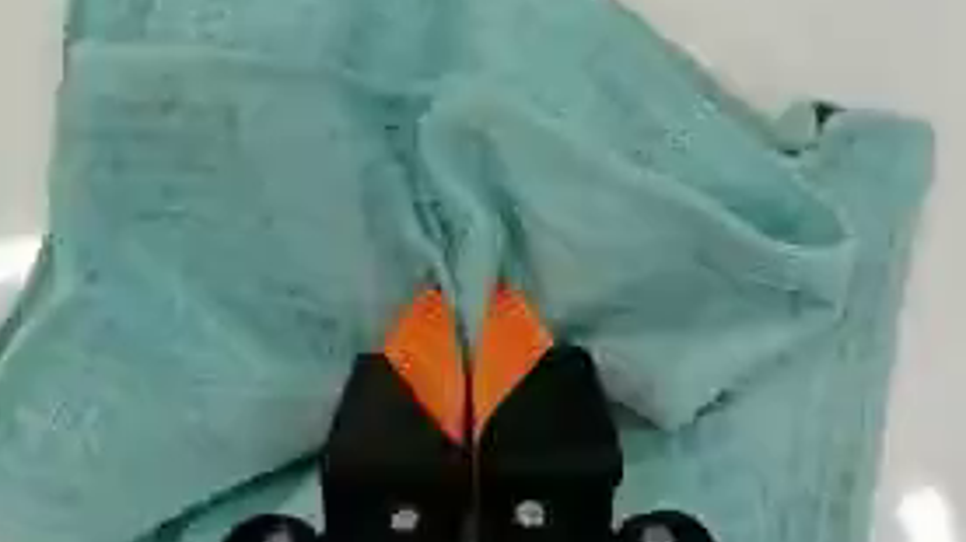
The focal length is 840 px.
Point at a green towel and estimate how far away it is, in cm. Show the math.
Location: (351, 89)
Endpoints: (49, 209), (888, 353)
Size in the image = sqrt((888 - 49)**2 + (353 - 209)**2) = 851 px
Physical size ~ 19.3 cm
Depth = focal length * physical size / size in the image = 840 * 19.3 / 851 = 19.1 cm
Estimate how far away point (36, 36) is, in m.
0.22
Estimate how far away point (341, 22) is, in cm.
19.1
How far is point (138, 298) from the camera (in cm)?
18.2
